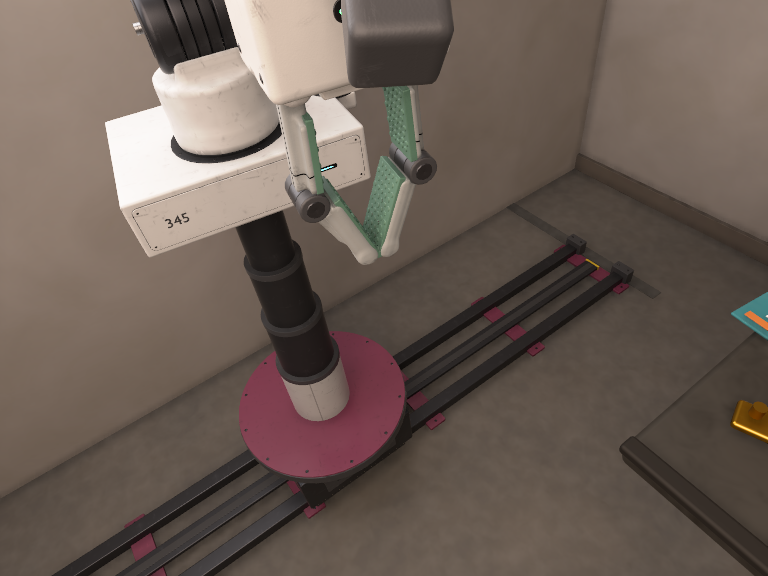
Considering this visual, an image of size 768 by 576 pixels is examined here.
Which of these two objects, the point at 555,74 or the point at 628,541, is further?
the point at 555,74

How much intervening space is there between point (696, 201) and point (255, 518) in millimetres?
2006

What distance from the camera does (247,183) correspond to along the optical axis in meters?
0.796

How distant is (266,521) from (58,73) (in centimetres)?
122.2

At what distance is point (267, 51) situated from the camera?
18.2cm

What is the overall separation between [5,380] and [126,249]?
0.491 metres

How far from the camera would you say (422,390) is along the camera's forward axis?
68.96 inches

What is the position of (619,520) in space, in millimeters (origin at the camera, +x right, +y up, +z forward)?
(631, -623, 1402)

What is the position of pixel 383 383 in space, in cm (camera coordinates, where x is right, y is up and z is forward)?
(-0.1, -27.0, 147.8)

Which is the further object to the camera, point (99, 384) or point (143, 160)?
point (99, 384)

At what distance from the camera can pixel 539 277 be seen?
6.679 ft

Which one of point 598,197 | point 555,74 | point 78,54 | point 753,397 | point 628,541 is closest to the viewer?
point 753,397

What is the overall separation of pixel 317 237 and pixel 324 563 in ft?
3.295

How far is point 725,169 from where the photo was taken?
1.943 metres

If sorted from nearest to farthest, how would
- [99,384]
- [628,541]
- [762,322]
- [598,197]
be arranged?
[762,322], [628,541], [99,384], [598,197]

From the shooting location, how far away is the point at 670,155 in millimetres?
2099

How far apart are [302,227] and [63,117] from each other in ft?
2.461

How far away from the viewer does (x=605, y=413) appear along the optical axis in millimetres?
1622

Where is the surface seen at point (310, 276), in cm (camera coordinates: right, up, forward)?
(-26.6, 4.2, 189.6)

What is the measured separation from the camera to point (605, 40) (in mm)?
2092

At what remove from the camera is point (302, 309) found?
1149 mm

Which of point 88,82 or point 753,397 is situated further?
point 88,82

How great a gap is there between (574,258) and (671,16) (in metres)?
0.909
